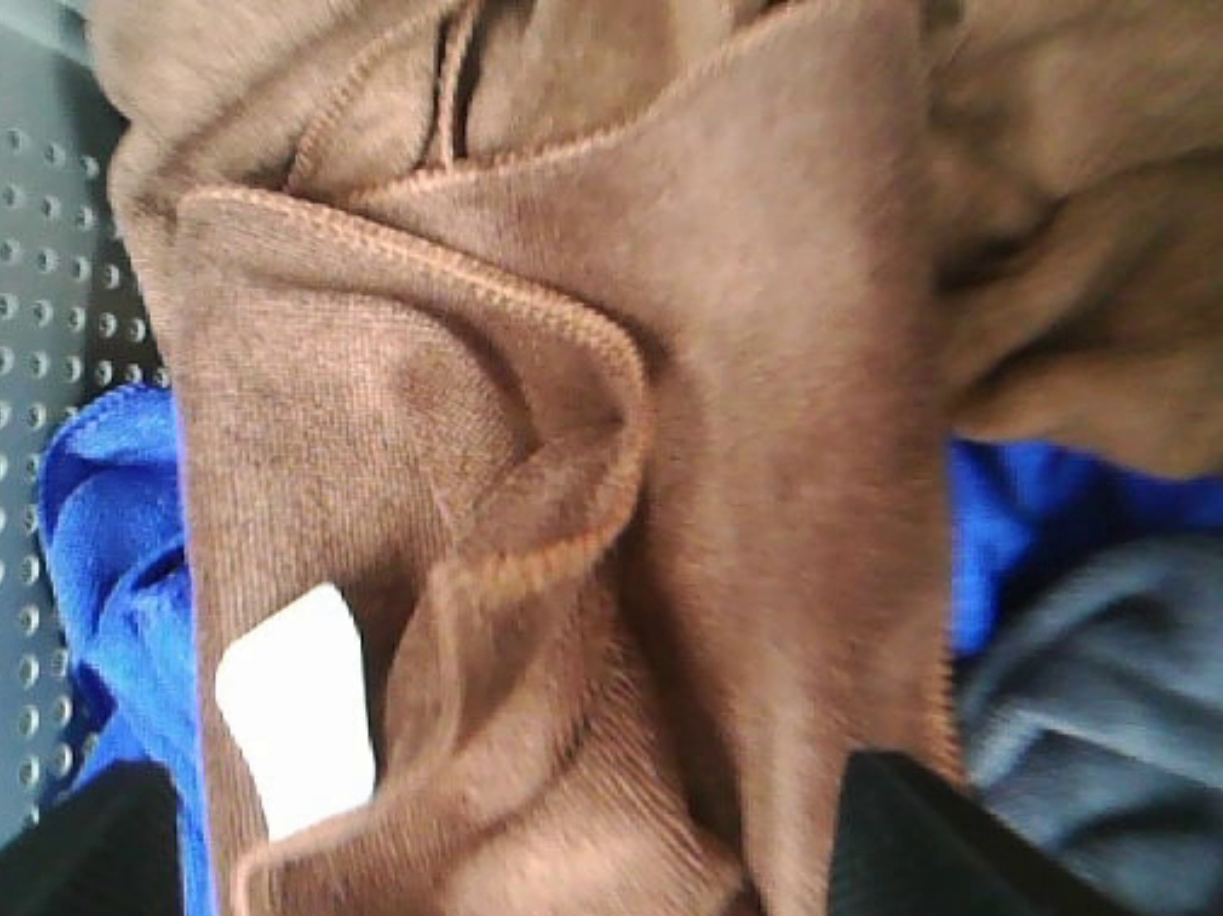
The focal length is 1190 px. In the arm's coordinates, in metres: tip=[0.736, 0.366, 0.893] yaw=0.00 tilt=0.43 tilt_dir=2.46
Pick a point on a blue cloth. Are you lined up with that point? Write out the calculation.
Blue cloth: at (122, 558)
Going straight down, the gripper lands at: (636, 701)
Error right in the image ≈ -0.105 m
Error up in the image ≈ 0.014 m
Image right, in the arm's axes = (cos(yaw), sin(yaw)) = (cos(0.00), sin(0.00)) = (1.000, 0.000)
Image up, in the arm's axes = (-sin(yaw), cos(yaw)) = (0.000, 1.000)
Move = error right · image right + error up · image up = -0.105 · (1.000, 0.000) + 0.014 · (0.000, 1.000) = (-0.105, 0.014) m
Target = tip + move = (0.736, 0.366) + (-0.105, 0.014) = (0.631, 0.380) m
Length of the move = √((-0.105)² + 0.014²) = 0.106 m
Lined up (within 0.02 m)? 0.106 ≥ 0.02, so no
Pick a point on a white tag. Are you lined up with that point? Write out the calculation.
White tag: at (294, 708)
Going straight down, the gripper lands at: (636, 701)
Error right in the image ≈ -0.050 m
Error up in the image ≈ -0.002 m
Image right, in the arm's axes = (cos(yaw), sin(yaw)) = (cos(0.00), sin(0.00)) = (1.000, 0.000)
Image up, in the arm's axes = (-sin(yaw), cos(yaw)) = (0.000, 1.000)
Move = error right · image right + error up · image up = -0.050 · (1.000, 0.000) + (-0.002) · (0.000, 1.000) = (-0.050, -0.002) m
Target = tip + move = (0.736, 0.366) + (-0.050, -0.002) = (0.686, 0.364) m
Length of the move = √((-0.050)² + (-0.002)²) = 0.050 m
Lined up (within 0.02 m)? 0.050 ≥ 0.02, so no
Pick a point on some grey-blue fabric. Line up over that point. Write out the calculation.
Grey-blue fabric: at (1137, 682)
Going straight down, the gripper lands at: (636, 701)
Error right in the image ≈ 0.073 m
Error up in the image ≈ 0.003 m
Image right, in the arm's axes = (cos(yaw), sin(yaw)) = (cos(0.00), sin(0.00)) = (1.000, 0.000)
Image up, in the arm's axes = (-sin(yaw), cos(yaw)) = (0.000, 1.000)
Move = error right · image right + error up · image up = 0.073 · (1.000, 0.000) + 0.003 · (0.000, 1.000) = (0.073, 0.003) m
Target = tip + move = (0.736, 0.366) + (0.073, 0.003) = (0.809, 0.369) m
Length of the move = √(0.073² + 0.003²) = 0.073 m
Already lined up (within 0.02 m)? 0.073 ≥ 0.02, so no
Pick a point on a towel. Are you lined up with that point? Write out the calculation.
Towel: at (531, 485)
Going straight down, the gripper lands at: (636, 701)
Error right in the image ≈ -0.019 m
Error up in the image ≈ 0.032 m
Image right, in the arm's axes = (cos(yaw), sin(yaw)) = (cos(0.00), sin(0.00)) = (1.000, 0.000)
Image up, in the arm's axes = (-sin(yaw), cos(yaw)) = (0.000, 1.000)
Move = error right · image right + error up · image up = -0.019 · (1.000, 0.000) + 0.032 · (0.000, 1.000) = (-0.019, 0.032) m
Target = tip + move = (0.736, 0.366) + (-0.019, 0.032) = (0.717, 0.398) m
Length of the move = √((-0.019)² + 0.032²) = 0.037 m
Lined up (within 0.02 m)? 0.037 ≥ 0.02, so no
